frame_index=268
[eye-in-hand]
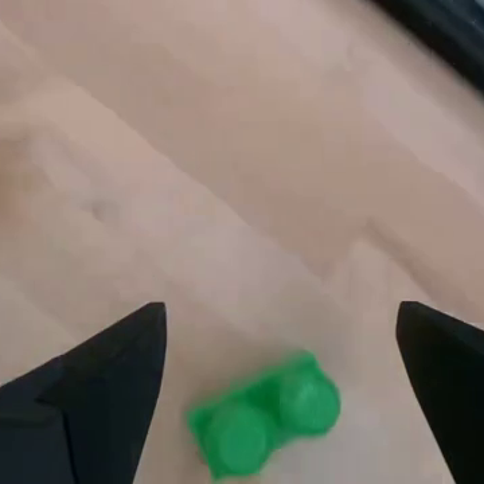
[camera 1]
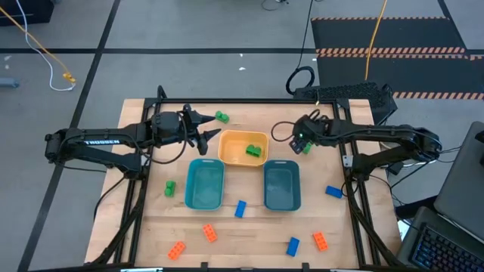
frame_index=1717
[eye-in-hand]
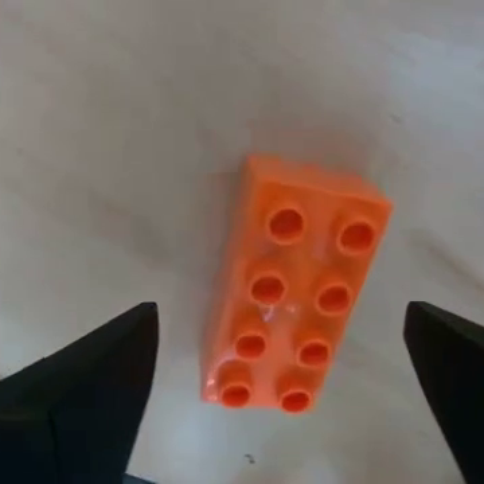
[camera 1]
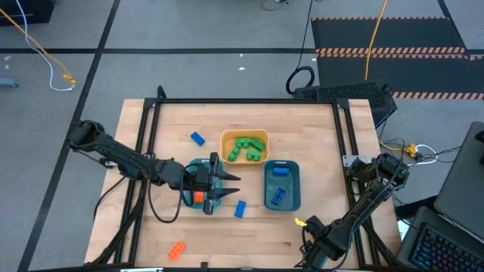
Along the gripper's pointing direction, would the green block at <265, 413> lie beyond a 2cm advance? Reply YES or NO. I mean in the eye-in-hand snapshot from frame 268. YES
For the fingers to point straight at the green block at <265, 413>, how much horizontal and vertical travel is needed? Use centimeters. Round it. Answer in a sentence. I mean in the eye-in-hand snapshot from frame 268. Lining up the fingers on the green block at <265, 413> means moving them 0cm left and 7cm down.
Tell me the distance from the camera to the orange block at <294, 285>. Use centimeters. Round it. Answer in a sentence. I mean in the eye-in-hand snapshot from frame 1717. Looking through the camera, the orange block at <294, 285> is about 10cm away.
